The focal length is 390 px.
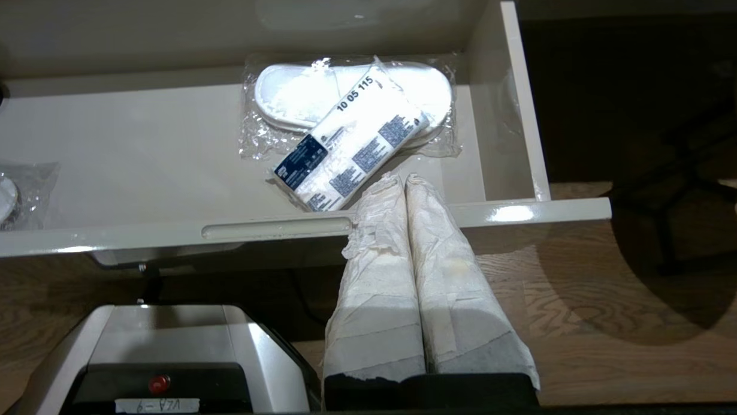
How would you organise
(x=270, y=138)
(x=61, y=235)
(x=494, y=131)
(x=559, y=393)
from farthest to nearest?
1. (x=559, y=393)
2. (x=270, y=138)
3. (x=494, y=131)
4. (x=61, y=235)

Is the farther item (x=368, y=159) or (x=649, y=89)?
(x=649, y=89)

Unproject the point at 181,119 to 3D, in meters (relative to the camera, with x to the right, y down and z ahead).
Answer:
(-0.274, -0.130, 0.568)

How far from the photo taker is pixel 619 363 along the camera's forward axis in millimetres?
858

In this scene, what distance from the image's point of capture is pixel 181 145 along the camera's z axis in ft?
1.832

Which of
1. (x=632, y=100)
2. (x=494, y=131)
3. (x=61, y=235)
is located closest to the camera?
(x=61, y=235)

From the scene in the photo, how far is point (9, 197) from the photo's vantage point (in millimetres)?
522

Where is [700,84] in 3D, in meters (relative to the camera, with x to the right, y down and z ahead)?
(0.885, -0.327, 1.020)

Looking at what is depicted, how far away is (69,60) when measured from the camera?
54.7 cm

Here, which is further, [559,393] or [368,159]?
[559,393]

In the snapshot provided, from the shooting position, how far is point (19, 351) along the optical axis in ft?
2.807

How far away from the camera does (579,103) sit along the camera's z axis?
99.6 cm

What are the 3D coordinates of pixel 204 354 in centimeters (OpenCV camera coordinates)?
(-26.5, 23.7, 61.7)

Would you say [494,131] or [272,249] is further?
[494,131]

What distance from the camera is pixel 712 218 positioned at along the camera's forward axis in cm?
95.4

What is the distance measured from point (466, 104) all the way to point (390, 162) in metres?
0.147

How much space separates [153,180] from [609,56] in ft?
3.698

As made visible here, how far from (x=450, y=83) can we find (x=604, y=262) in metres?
0.652

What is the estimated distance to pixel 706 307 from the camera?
897mm

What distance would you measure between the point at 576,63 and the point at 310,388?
101.8 centimetres

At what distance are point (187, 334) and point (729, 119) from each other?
1235mm

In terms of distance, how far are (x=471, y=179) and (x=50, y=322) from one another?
97.8 centimetres

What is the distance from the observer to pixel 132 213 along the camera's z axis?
0.532 metres
